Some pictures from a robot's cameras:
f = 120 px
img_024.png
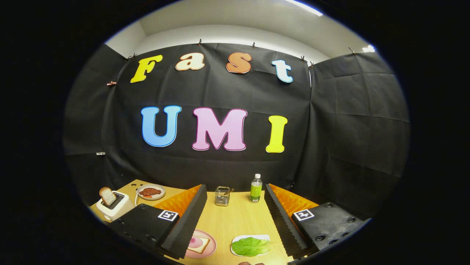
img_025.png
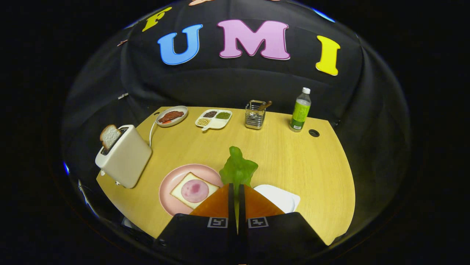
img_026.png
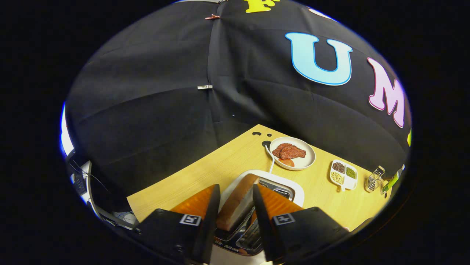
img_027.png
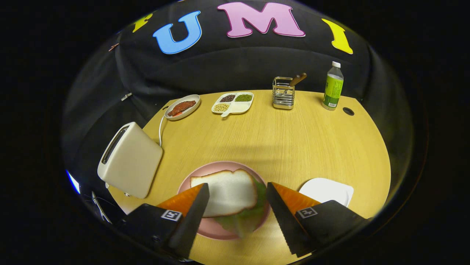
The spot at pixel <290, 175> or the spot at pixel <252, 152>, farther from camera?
the spot at pixel <252, 152>

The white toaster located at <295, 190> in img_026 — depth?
Looks like 15.0 cm.

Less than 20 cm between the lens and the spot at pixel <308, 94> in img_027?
nope

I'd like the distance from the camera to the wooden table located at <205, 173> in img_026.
37.8 cm.

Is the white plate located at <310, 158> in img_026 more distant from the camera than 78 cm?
nope

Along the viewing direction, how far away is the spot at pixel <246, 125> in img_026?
Depth: 78.8 cm.

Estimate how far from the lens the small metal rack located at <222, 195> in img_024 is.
57.1 cm from the camera.

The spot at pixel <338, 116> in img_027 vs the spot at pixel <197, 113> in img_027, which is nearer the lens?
Going with the spot at pixel <338, 116> in img_027.

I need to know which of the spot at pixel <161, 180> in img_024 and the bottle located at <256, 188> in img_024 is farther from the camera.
The spot at pixel <161, 180> in img_024 sits farther back.

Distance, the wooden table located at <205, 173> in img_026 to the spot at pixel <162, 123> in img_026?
I get 41.2 cm.

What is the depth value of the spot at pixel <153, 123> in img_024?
Roughly 69.1 cm.

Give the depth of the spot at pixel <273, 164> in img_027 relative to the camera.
Somewhere near 26.1 cm.

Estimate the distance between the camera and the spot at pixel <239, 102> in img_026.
Depth: 72.8 cm.

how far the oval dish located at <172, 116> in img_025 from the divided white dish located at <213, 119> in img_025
It comes to 26.5 cm.

